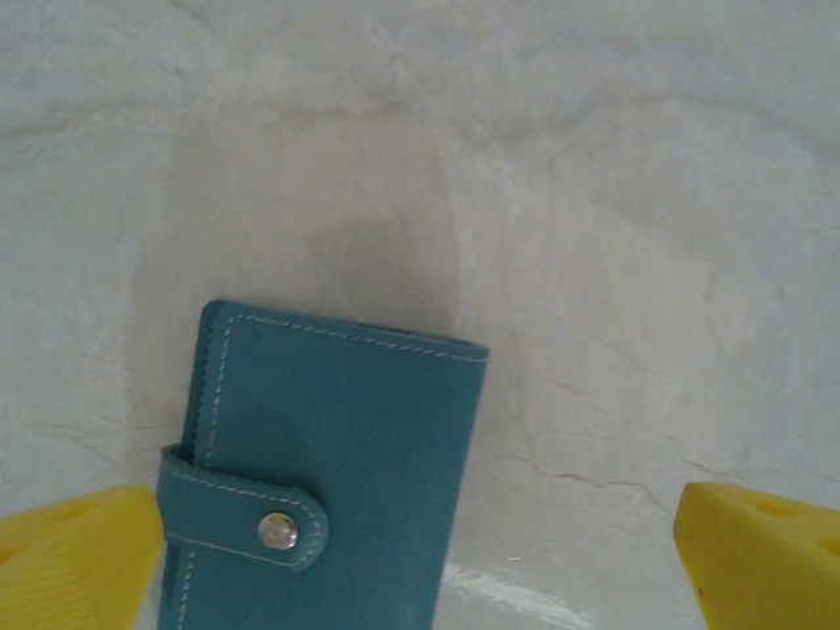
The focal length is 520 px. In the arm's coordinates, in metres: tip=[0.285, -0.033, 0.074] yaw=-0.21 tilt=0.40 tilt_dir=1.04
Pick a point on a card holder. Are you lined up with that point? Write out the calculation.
Card holder: pixel (328, 460)
Where the gripper would land: (396, 447)
Offset right in the image ~ -0.017 m
Offset up in the image ~ -0.003 m
Image right, in the arm's axes = (cos(yaw), sin(yaw)) = (cos(-0.21), sin(-0.21)) = (0.978, -0.208)
Image up, in the arm's axes = (-sin(yaw), cos(yaw)) = (0.208, 0.978)
Move = offset right * image right + offset up * image up = -0.017 * (0.978, -0.208) + (-0.003) * (0.208, 0.978) = (-0.017, 0.001) m
Target = tip + move = (0.285, -0.033) + (-0.017, 0.001) = (0.268, -0.032) m
Length of the move = sqrt((-0.017)**2 + 0.001**2) = 0.017 m
Lined up (within 0.02 m)? 0.017 < 0.02, so yes
